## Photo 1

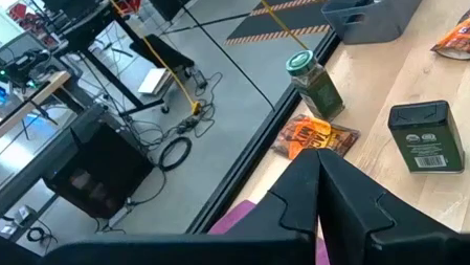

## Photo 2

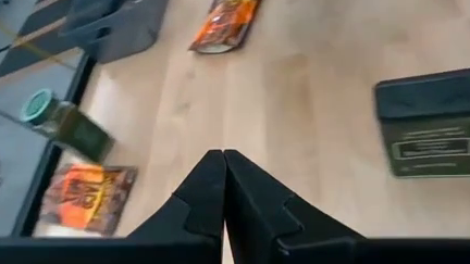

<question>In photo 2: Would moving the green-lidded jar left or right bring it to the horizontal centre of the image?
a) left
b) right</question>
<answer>b</answer>
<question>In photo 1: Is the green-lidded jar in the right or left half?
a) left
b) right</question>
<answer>b</answer>
